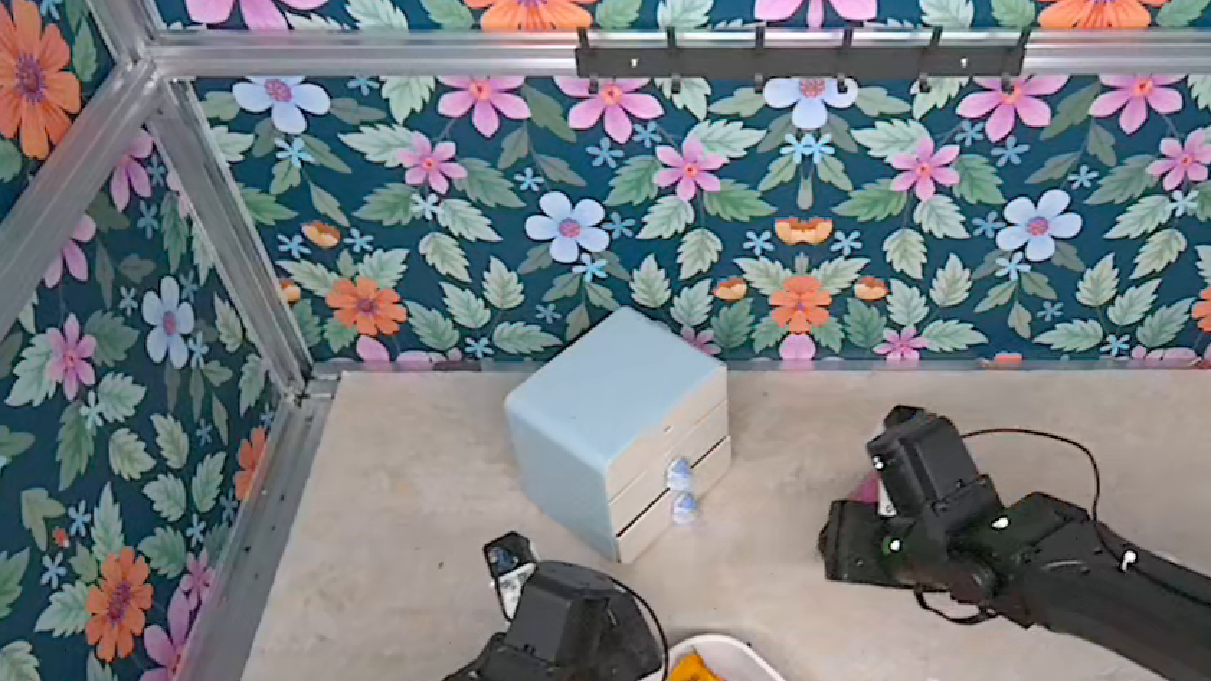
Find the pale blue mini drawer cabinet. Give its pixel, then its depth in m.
(628, 425), 0.978 m
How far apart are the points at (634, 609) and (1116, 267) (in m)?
0.686
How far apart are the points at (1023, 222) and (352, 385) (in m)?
0.772
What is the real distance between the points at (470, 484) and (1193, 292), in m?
0.831
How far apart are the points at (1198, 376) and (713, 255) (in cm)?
59.2
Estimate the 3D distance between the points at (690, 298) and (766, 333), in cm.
10.2
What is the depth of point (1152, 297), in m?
1.195
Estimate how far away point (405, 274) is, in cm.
116.4
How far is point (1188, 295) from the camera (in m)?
1.200
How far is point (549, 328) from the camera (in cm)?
122.6
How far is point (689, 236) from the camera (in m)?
1.128
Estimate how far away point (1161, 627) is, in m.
0.570
